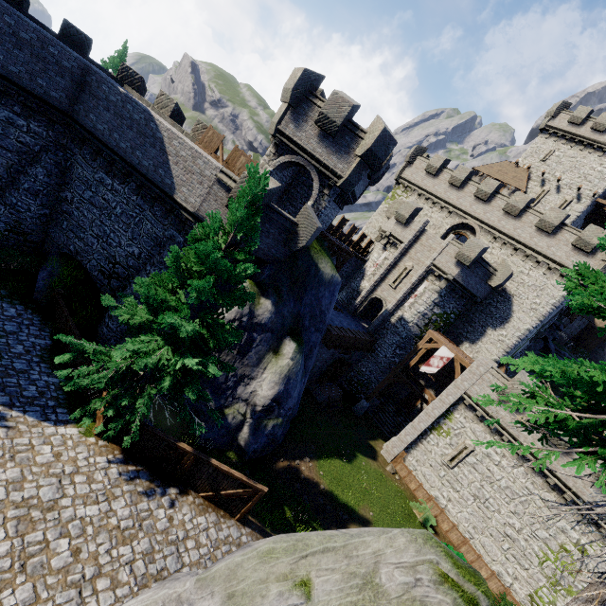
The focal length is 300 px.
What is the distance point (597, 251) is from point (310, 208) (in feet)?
77.7

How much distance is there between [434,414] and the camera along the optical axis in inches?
887

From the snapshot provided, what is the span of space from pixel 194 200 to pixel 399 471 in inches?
938

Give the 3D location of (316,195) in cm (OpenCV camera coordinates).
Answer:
(80, -626, 1764)

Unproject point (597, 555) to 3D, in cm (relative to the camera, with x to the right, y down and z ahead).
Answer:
(375, 322, 387)

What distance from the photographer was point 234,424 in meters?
15.4

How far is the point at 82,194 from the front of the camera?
16.5 metres

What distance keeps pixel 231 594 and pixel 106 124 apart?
743 inches

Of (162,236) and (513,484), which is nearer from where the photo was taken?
(162,236)

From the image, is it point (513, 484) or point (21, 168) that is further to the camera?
point (513, 484)

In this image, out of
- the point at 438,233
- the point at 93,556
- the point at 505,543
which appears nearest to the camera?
the point at 93,556

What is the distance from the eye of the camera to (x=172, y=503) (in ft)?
33.5

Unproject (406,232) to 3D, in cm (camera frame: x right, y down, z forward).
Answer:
(964, -656, 2817)

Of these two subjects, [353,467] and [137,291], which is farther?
[353,467]

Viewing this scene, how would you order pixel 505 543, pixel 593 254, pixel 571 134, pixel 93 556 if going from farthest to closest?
pixel 571 134, pixel 593 254, pixel 505 543, pixel 93 556

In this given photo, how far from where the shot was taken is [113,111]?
1472 cm

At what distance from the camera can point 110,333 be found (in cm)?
1555

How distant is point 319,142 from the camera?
16891 mm

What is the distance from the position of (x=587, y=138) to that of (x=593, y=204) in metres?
7.58

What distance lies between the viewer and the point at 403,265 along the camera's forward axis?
28234 mm

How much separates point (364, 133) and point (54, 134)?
16.3 meters

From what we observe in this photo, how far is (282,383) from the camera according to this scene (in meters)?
16.2

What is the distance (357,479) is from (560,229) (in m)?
25.4
